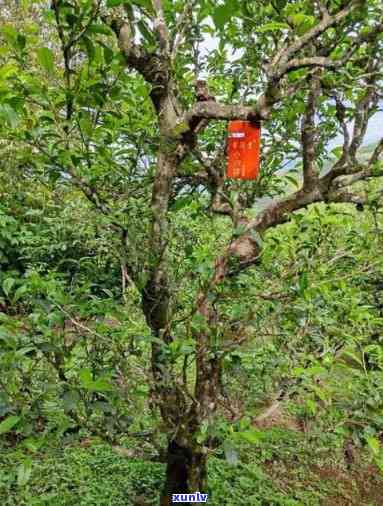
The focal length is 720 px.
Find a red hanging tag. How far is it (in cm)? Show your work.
Pixel: (243, 150)
Opposite edges: (242, 178), (244, 121)
Size in pixels = √((244 - 242)² + (178 - 121)²) = 57 px
Real size ≈ 16.5 cm
Depth = focal length × real size / size in pixels = 720 × 16.5 / 57 = 208.4 cm
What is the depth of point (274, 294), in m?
2.005
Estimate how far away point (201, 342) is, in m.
2.026
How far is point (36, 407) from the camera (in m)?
1.824
